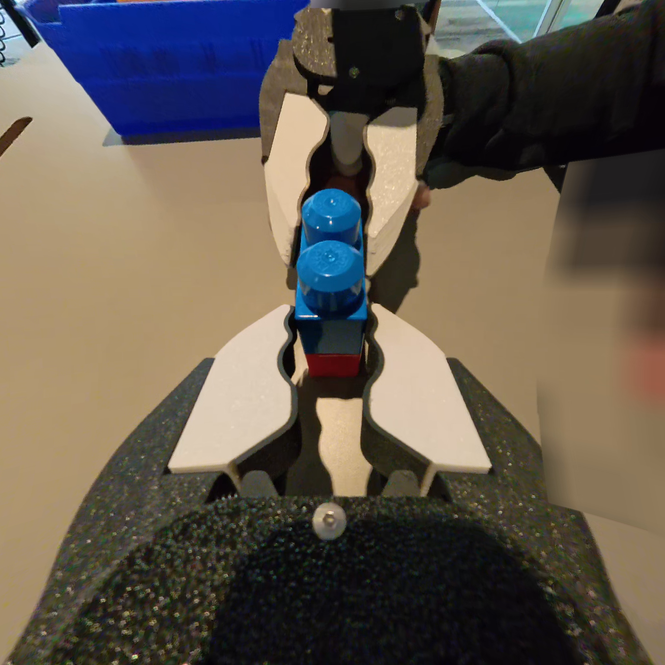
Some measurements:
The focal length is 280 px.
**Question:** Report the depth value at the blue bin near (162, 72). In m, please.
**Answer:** 0.274

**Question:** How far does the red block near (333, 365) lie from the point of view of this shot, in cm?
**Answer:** 16.5

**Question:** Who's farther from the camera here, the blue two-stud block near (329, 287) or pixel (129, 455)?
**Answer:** blue two-stud block near (329, 287)

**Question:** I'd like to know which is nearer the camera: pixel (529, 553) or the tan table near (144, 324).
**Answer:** pixel (529, 553)

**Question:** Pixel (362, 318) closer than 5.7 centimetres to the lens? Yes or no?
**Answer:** No

